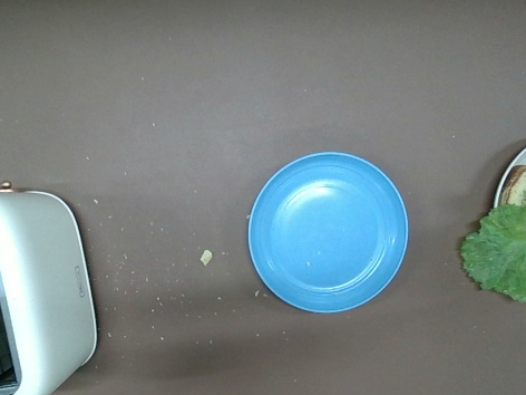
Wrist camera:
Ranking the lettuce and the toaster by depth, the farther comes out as the lettuce.
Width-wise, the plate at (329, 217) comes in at 19.7 cm.
